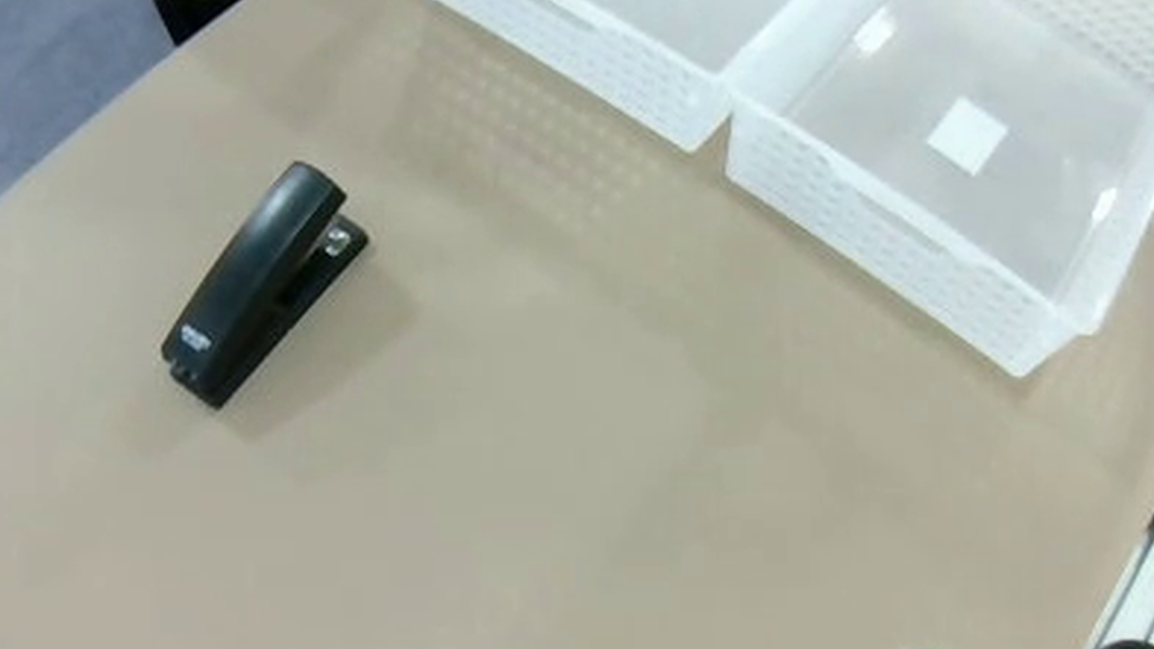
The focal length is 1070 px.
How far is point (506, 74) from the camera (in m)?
0.59
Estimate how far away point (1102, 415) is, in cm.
50.3
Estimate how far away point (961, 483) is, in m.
0.49
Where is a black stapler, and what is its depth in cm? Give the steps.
Position in the image: (295, 239)
Opposite edges: (177, 381), (340, 191)
Span in the image = √((340 − 177)² + (381 − 191)²) = 250 px
Actual span ≈ 11.7 cm
Distance = focal length × actual span ÷ span in the image = 1070 × 11.7 ÷ 250 = 50.1 cm
